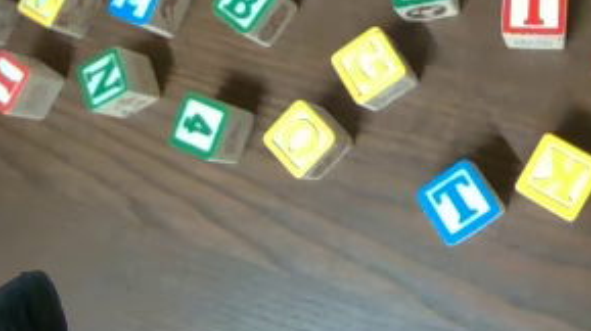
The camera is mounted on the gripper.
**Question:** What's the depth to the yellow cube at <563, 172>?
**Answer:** 301 millimetres

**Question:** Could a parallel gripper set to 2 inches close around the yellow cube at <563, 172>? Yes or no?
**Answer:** Yes

